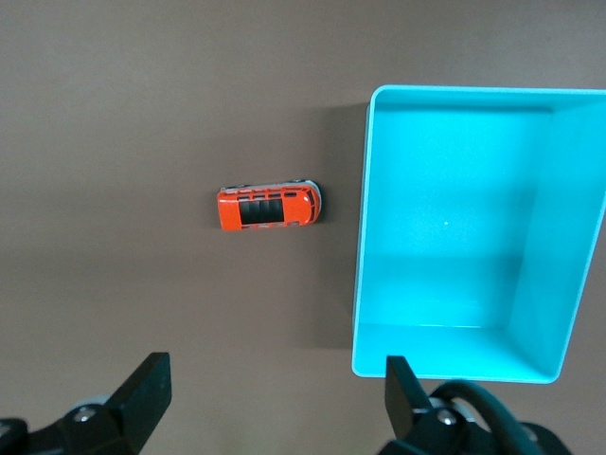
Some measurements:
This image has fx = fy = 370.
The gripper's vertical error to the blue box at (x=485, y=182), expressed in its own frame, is 8.3 centimeters up.
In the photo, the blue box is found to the right of the gripper.
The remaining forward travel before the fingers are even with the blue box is 29.9 centimeters.
